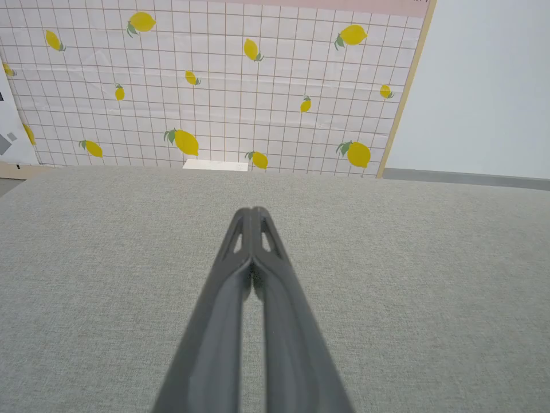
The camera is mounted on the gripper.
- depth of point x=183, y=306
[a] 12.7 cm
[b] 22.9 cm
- [b]
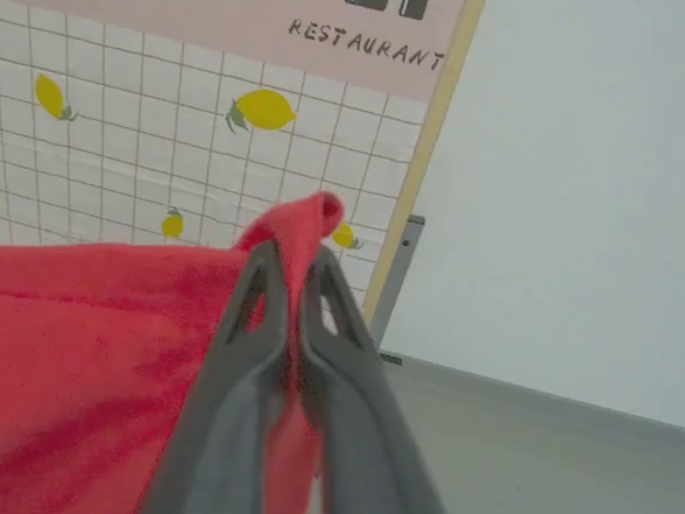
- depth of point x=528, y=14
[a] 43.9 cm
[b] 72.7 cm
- [b]
